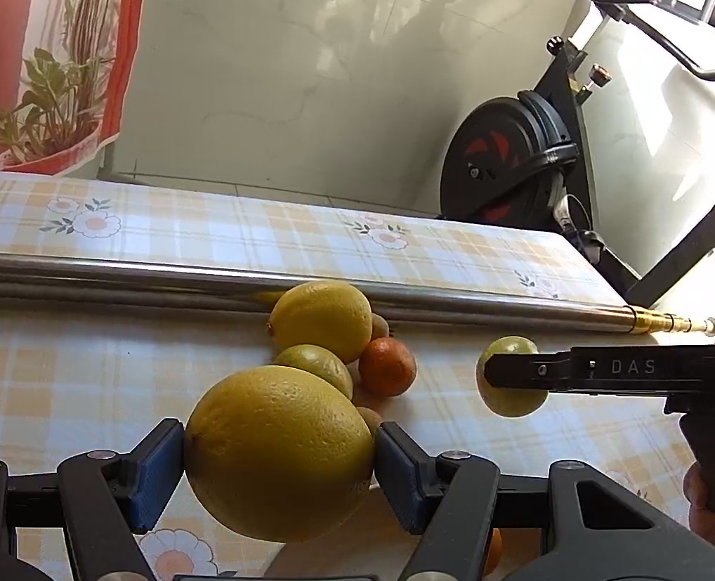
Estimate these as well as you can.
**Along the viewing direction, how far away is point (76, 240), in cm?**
roughly 34.2 centimetres

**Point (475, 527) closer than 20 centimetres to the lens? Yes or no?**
yes

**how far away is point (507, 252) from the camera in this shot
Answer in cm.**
roughly 58.1 centimetres

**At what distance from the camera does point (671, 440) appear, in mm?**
roughly 408 millimetres

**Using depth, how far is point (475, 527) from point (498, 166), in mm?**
roughly 1349 millimetres

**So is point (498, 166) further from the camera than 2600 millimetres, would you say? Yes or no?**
no

